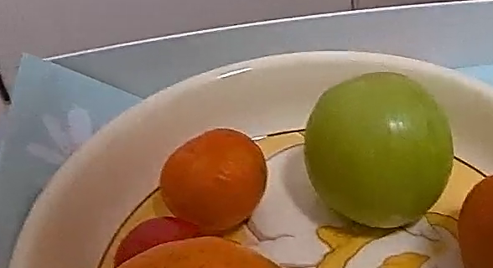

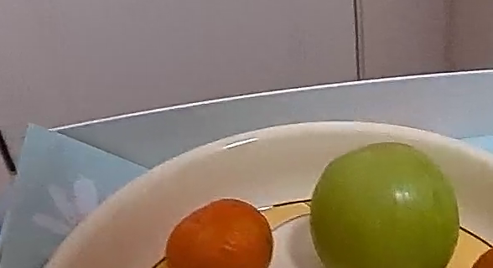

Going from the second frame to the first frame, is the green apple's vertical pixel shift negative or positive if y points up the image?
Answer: positive
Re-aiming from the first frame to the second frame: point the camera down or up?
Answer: up
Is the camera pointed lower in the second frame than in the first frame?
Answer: no
